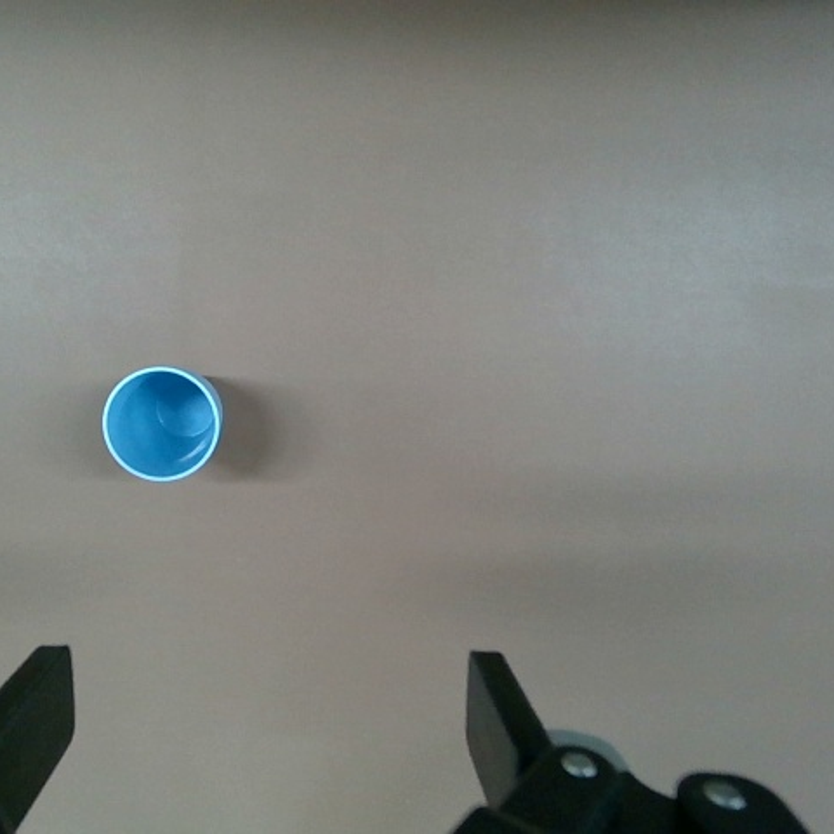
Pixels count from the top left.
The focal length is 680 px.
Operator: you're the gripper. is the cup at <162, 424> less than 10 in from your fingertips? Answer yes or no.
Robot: no
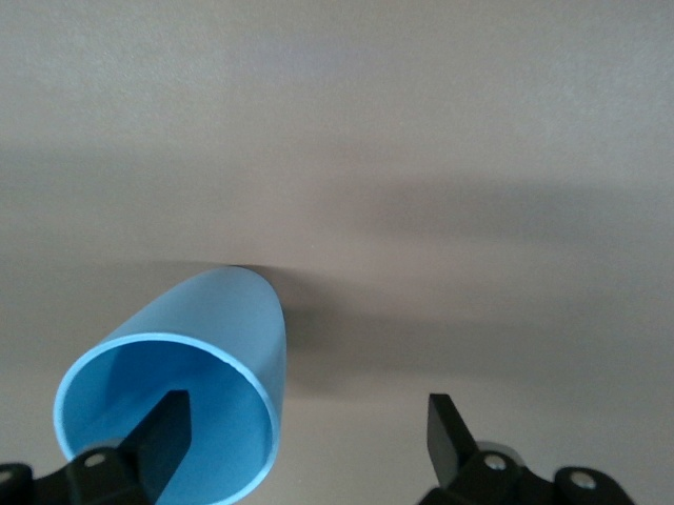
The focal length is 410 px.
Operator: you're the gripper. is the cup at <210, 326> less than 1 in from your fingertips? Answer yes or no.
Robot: no
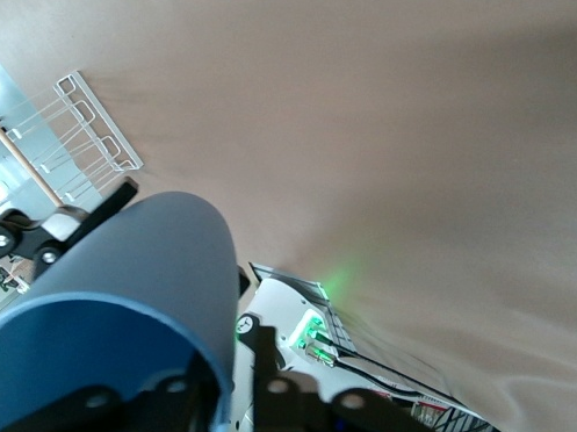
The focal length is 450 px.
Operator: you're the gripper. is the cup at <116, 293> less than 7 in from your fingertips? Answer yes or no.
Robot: yes
